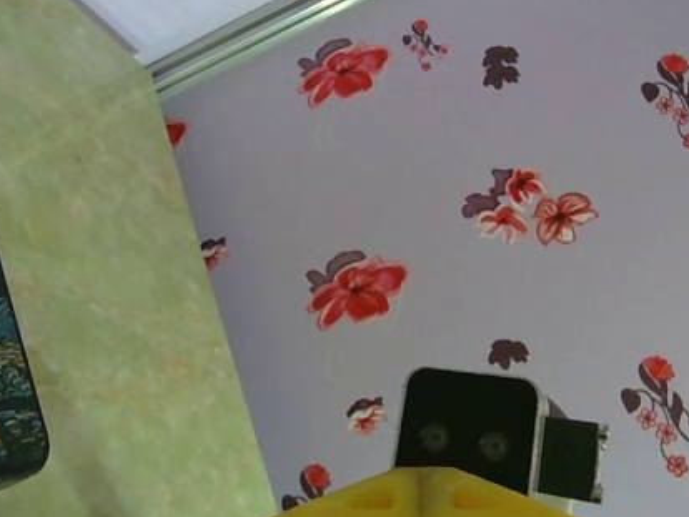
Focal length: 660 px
distance pixel x=318, y=374 and pixel x=686, y=486
[inches] A rough figure will do. Tell me briefly. -> Around 15 inches, point to point.
Compute the norm of the vector from pixel x=574, y=263 to pixel x=245, y=251. [inches] A rough figure will do. Tell me briefly. -> 15 inches
I'm trying to figure out if pixel x=686, y=486 or pixel x=318, y=374 is closer to the camera. Which? Answer in a sentence. -> I'd say pixel x=686, y=486.
Which one's further back, pixel x=574, y=263 or pixel x=245, y=251? Answer in a sentence. -> Pixel x=245, y=251 is deeper.
